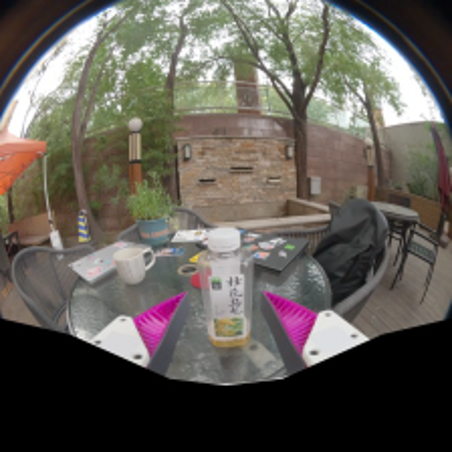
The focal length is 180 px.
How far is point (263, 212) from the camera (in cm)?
386.8
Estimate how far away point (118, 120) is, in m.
2.33
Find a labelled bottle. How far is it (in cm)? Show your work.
Position in the image: (227, 299)
Edges: (202, 287), (251, 287)
Apparent size = 251 - 202 = 49 px
Actual size: about 6.1 cm
Distance = focal length * actual size / apparent size = 180 * 6.1 / 49 = 22.4 cm
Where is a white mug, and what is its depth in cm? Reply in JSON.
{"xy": [134, 263], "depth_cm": 40.1}
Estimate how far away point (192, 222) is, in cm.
135.5
